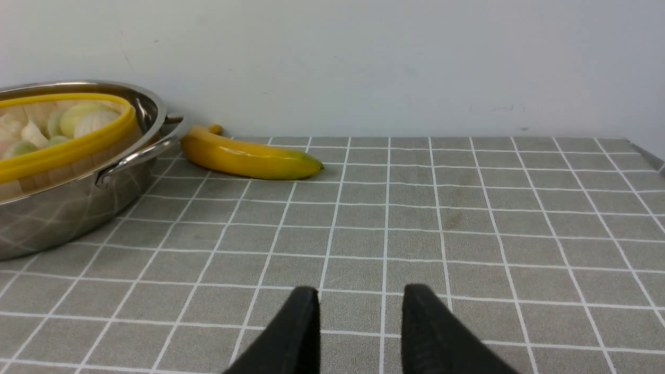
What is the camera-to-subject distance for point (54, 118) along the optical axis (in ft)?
1.705

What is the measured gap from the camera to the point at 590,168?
50.6cm

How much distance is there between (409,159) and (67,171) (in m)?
0.336

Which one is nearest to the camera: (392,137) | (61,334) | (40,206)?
(61,334)

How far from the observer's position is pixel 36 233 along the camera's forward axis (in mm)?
402

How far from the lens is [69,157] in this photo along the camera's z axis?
400 mm

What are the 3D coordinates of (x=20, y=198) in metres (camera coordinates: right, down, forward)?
(-0.235, 0.009, 0.370)

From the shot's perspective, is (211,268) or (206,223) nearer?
(211,268)

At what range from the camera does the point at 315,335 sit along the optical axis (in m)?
0.100

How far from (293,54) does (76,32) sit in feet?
0.832

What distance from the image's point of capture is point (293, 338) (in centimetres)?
8.8

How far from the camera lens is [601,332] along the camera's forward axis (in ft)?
1.028

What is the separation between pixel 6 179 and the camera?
1.220 ft

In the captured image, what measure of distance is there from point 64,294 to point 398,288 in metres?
0.258

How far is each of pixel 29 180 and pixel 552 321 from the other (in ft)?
1.316

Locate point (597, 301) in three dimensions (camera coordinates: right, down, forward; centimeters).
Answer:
(18.9, 8.2, 33.8)

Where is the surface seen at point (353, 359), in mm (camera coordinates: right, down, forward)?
(14, 111, 306)

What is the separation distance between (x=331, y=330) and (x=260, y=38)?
0.358 meters

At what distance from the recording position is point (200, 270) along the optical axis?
0.395 meters

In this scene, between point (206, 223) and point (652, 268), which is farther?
point (206, 223)

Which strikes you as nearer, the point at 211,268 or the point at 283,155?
the point at 211,268

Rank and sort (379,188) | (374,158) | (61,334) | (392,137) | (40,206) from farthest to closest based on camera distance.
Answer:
1. (392,137)
2. (374,158)
3. (379,188)
4. (40,206)
5. (61,334)

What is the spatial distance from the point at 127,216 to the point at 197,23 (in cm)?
23.2
